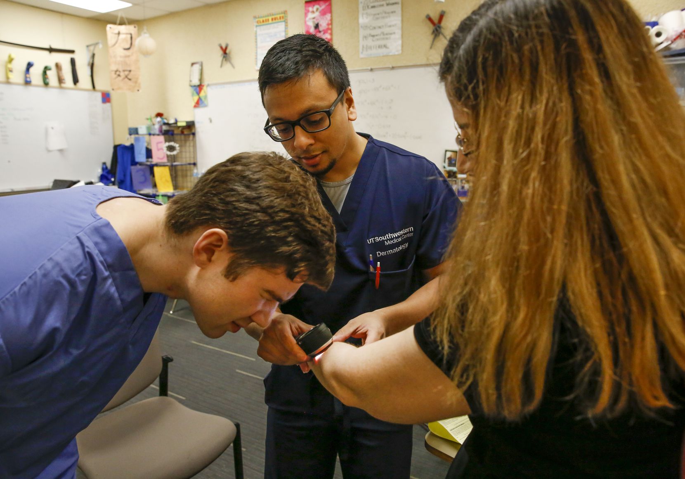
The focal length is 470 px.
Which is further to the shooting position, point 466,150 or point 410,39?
point 410,39

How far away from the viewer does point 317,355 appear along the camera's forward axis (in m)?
1.02

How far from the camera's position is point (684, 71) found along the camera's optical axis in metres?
2.41

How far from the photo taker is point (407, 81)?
12.5 ft

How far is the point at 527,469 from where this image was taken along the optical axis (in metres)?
0.65

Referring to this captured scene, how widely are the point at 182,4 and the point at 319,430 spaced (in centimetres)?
488

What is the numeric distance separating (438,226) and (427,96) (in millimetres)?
2717

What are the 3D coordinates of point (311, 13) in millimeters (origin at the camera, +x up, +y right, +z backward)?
(2010, -274, -4223)

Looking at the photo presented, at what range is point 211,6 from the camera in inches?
190

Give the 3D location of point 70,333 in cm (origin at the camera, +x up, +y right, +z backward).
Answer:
(-17, -48, -83)

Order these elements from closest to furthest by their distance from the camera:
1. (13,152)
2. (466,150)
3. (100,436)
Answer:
(466,150), (100,436), (13,152)

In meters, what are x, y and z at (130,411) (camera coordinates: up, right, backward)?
(-0.66, -0.82, -1.82)

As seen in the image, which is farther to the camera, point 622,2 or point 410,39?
point 410,39

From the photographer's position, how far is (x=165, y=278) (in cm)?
97

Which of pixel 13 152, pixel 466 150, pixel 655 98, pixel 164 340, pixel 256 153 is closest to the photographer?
pixel 655 98

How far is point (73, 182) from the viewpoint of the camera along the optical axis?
4.26 meters

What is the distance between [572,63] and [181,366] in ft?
10.7

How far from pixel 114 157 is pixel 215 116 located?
1392 millimetres

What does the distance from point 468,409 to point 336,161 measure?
824 millimetres

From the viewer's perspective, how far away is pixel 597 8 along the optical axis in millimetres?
590

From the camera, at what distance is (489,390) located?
585 millimetres

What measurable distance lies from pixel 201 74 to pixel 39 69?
5.35 ft
